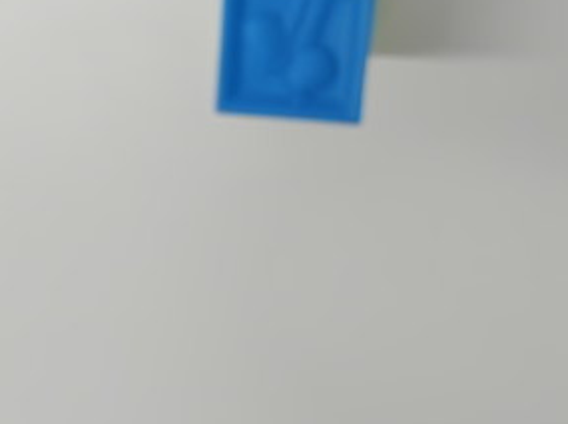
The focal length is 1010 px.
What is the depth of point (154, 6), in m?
0.453
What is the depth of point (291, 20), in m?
0.358
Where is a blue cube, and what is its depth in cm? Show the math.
Position in the image: (297, 8)
Endpoints: (224, 32), (369, 41)
Size in the image = √((369 − 224)² + (41 − 32)²) = 145 px
Actual size ≈ 5.2 cm
Distance from the camera = focal length × actual size / size in the image = 1010 × 5.2 / 145 = 36.2 cm
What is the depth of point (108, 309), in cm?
49.5
